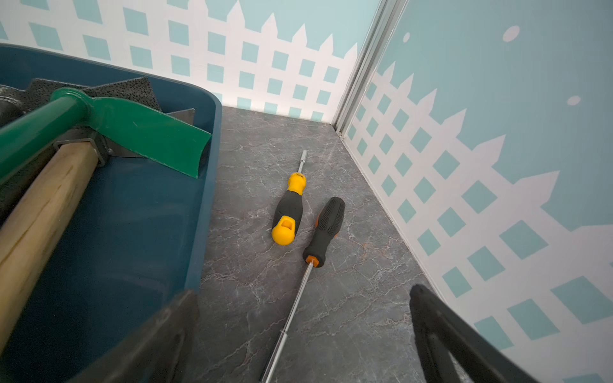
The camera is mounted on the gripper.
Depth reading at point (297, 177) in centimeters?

Approximately 29.8 cm.

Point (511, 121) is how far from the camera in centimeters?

Approximately 24.9 cm.

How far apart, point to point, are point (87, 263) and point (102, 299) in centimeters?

Approximately 3.4 cm.

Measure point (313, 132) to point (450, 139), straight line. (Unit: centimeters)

Approximately 24.7 cm.

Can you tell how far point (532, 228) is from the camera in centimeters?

Approximately 23.3 cm.

